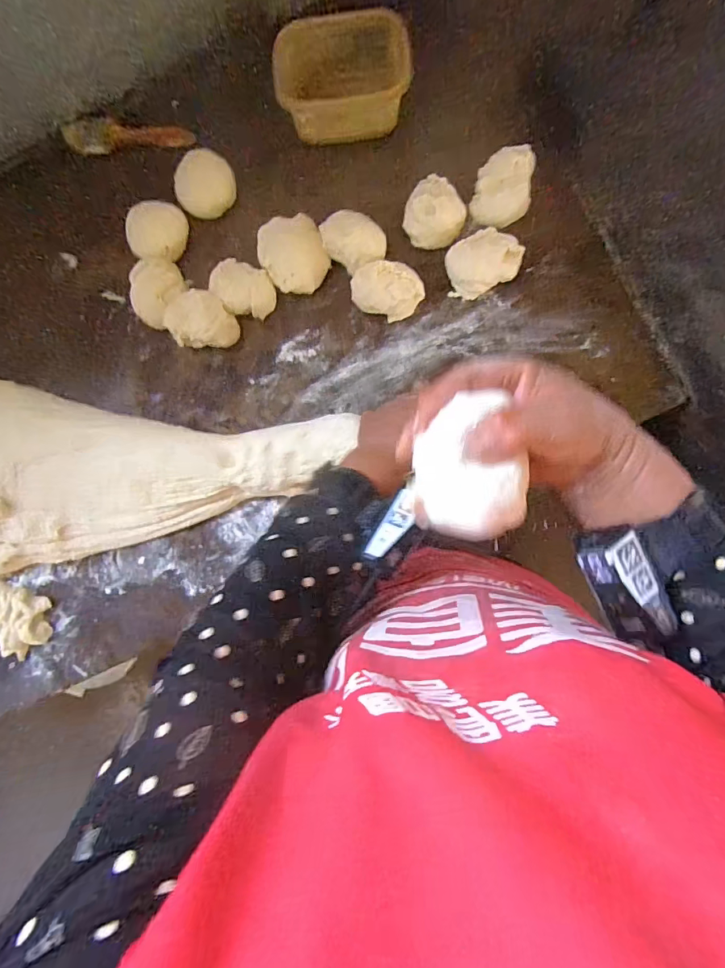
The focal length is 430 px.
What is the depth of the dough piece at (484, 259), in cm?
52.5
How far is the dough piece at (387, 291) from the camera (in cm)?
52.5
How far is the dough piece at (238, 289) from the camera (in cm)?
54.1
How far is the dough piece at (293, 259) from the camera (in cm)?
53.7
